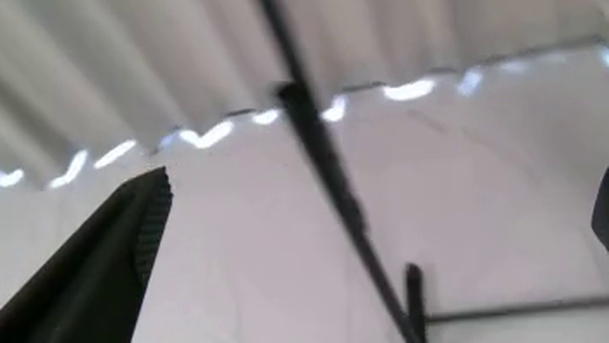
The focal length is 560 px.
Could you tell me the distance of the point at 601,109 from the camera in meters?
1.220

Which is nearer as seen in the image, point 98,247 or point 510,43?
point 98,247

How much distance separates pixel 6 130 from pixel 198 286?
0.640 meters

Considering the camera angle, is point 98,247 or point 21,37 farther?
point 21,37

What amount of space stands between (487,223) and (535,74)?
40.0 cm

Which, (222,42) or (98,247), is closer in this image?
(98,247)

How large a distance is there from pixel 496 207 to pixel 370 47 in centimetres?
47.2

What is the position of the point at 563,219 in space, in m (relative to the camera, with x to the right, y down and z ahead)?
(0.535, 0.100, 1.116)

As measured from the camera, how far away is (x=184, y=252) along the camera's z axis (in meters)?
1.327

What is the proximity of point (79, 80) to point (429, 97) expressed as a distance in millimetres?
831

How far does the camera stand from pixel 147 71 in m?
1.344

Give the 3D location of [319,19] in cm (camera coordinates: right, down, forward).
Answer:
(3.7, -33.2, 125.9)

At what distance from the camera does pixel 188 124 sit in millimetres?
1513

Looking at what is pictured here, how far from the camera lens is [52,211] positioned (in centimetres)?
152.2

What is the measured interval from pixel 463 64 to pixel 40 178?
1.163 meters

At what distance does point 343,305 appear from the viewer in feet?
3.719

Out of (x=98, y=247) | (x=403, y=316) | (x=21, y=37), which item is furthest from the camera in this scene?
(x=21, y=37)

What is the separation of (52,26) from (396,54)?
29.91 inches

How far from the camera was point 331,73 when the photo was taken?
1398mm

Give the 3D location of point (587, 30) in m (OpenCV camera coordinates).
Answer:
(0.670, -0.332, 1.295)

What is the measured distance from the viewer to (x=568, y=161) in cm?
118.2

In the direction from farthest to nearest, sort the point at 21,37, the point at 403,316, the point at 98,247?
the point at 21,37
the point at 403,316
the point at 98,247

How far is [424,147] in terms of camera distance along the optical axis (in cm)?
131.0
